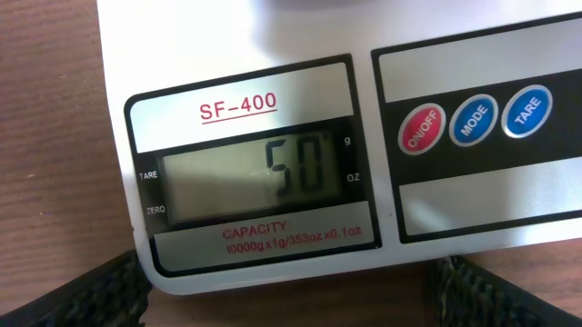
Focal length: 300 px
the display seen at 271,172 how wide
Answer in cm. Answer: 2.0 centimetres.
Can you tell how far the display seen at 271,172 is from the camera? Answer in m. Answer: 0.087 metres.
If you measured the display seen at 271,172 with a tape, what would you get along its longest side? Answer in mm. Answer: 52 millimetres.
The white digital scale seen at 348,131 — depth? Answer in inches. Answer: 3.4 inches.
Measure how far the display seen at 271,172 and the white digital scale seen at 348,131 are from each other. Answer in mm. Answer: 25 millimetres.
